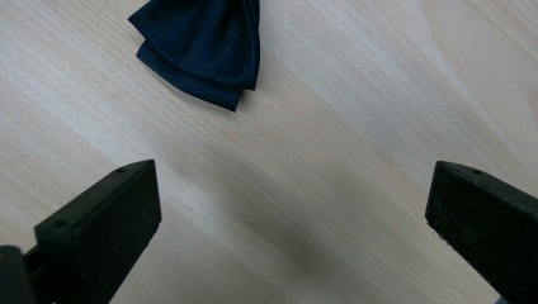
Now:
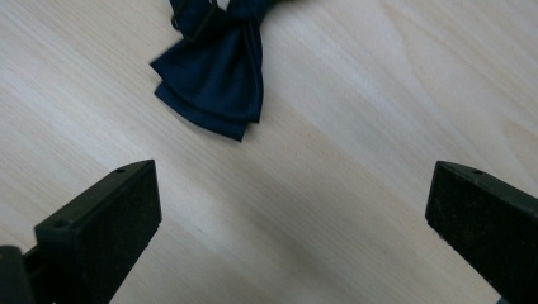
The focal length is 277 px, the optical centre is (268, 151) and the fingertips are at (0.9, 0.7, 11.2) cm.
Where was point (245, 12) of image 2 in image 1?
out of view
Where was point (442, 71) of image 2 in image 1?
[464, 33]
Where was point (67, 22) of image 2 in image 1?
out of view
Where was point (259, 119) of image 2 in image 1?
[255, 86]
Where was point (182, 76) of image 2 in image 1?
[166, 35]
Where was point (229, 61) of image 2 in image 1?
[220, 19]
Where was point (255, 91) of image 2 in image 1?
[251, 53]
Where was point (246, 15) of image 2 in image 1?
out of view
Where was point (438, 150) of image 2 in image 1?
[455, 123]
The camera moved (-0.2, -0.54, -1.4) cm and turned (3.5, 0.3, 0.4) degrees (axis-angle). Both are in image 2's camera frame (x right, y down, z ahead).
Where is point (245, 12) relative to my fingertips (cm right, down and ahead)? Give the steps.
Match in image 1: out of view, so can't triangulate
Depth by eye ≈ 12.7 cm
Right of the camera = (x - centre x) · depth / focal length = (245 - 268) · 12.7 / 277 = -1.1 cm
Down from the camera = (y - centre y) · depth / focal length = (12 - 151) · 12.7 / 277 = -6.4 cm
From the fingertips = (right, down, depth) - fingertips = (-1.1, -6.4, 12.7) - (0.9, 0.7, 11.2) = (-2.0, -7.1, 1.5) cm
Between the fingers? no
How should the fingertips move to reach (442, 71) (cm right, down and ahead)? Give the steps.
Match in image 1: (464, 33)
Lens distortion: small
Without the rotation = (464, 33) rotated by (-3.5, -0.3, -0.4) degrees = (456, 52)
Disparity in y = 52 - 71 = -19 px
Pixels from centre = 52 - 151 = -99 px
Depth = (focal length · move down - pixels from centre · move ahead) / disparity = (277 · (-0.54) - (-99) · (-1.4)) / (-19) = (-149.58 - 138.6) / (-19) = -288.18 / (-19) = 15.2 cm
Right of the camera = (x - centre x) · depth / focal length = (442 - 268) · 15.2 / 277 = 9.5 cm
Down from the camera = (y - centre y) · depth / focal length = (71 - 151) · 15.2 / 277 = -4.4 cm
From the fingertips = (right, down, depth) - fingertips = (9.5, -4.4, 15.2) - (0.9, 0.7, 11.2) = (8.6, -5.1, 4.0) cm
Between the fingers? no
